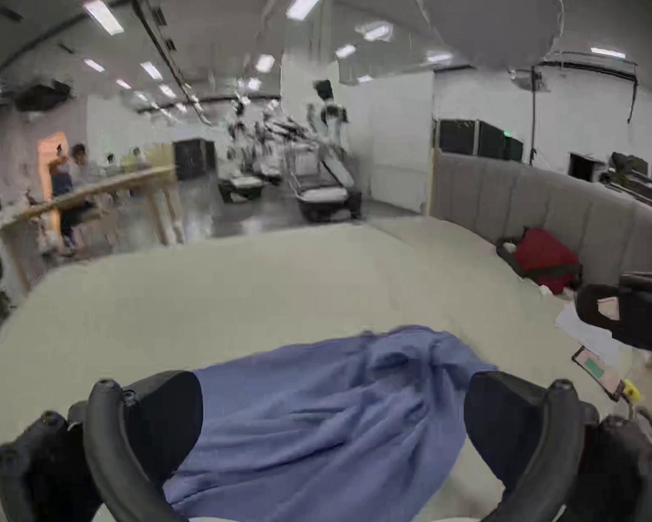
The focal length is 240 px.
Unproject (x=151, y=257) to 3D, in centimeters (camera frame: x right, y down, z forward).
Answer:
(-65.8, -1.0, 76.0)

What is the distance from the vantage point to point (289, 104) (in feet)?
15.85

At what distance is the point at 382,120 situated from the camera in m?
2.77

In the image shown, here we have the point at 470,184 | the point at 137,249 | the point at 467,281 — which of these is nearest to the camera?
the point at 467,281

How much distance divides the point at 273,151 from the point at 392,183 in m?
2.69

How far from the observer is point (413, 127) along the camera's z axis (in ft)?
7.99

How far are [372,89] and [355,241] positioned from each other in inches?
116.60

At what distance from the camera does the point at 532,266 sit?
1.932 feet

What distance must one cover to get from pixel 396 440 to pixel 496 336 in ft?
1.08

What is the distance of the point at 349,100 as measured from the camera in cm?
316.7

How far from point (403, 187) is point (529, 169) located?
231.1cm

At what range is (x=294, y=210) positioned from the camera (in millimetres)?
3044

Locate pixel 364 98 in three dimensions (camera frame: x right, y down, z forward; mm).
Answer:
(535, -2303, 2885)

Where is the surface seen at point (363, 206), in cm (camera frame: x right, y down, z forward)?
(50.4, -73.3, 316.9)

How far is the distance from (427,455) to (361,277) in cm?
47.1

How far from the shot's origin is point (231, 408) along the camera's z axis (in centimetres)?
29.1

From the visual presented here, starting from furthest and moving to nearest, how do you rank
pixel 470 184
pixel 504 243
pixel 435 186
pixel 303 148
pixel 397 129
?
pixel 303 148 → pixel 397 129 → pixel 435 186 → pixel 470 184 → pixel 504 243

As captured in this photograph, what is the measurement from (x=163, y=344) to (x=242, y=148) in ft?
11.27

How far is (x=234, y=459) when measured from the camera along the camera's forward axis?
221mm

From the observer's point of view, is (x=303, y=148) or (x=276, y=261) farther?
(x=303, y=148)

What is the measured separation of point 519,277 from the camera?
609 mm

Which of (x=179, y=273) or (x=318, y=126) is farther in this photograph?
(x=318, y=126)

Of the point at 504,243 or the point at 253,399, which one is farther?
the point at 504,243
